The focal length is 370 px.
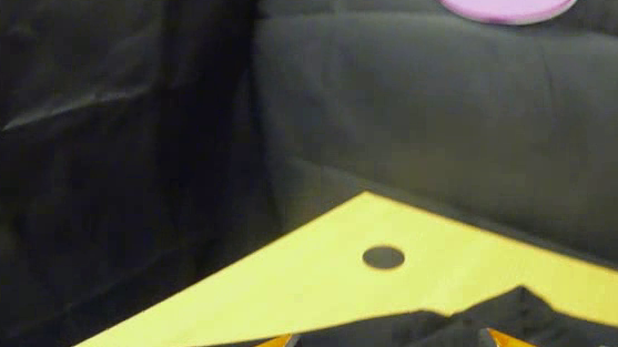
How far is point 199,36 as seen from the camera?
0.781 m

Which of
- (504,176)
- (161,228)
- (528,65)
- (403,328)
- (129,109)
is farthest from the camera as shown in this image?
(161,228)

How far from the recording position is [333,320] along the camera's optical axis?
12.25 inches

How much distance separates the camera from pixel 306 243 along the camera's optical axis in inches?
17.85

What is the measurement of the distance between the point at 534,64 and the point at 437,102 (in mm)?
173

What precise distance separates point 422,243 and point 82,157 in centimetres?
78.4

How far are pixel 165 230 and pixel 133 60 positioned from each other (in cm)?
51.3

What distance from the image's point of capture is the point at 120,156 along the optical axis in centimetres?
84.1

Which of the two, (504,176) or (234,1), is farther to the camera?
(234,1)

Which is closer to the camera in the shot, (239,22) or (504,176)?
(504,176)

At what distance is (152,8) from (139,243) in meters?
0.663

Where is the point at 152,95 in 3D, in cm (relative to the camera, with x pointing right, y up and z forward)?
(-39.5, 22.7, 83.9)

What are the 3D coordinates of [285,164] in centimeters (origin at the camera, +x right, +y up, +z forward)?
(-5.6, 2.6, 87.6)

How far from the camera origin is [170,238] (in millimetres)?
969

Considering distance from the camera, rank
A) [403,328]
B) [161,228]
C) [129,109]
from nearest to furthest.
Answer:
[403,328] → [129,109] → [161,228]

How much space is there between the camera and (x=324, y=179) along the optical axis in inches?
31.35

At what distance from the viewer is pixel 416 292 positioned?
342 mm

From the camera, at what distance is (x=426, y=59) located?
54.2cm

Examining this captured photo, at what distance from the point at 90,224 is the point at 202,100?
43.4 centimetres

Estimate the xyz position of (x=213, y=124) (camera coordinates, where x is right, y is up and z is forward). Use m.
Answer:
(-0.239, 0.141, 0.885)

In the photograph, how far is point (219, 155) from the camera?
92.0 cm

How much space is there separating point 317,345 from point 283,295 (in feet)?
0.273

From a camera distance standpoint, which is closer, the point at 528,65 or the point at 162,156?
the point at 528,65
